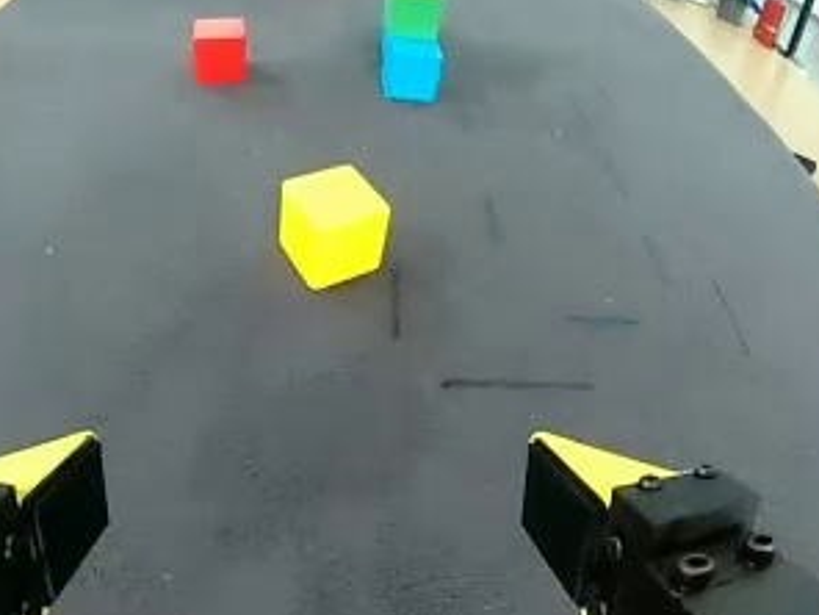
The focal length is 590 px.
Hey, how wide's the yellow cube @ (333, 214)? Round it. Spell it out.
Four centimetres
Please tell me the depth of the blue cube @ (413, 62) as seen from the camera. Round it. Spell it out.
Thirty-two centimetres
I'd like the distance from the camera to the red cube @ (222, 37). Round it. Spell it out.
Thirty-two centimetres
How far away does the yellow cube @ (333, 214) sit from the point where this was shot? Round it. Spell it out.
Twenty centimetres
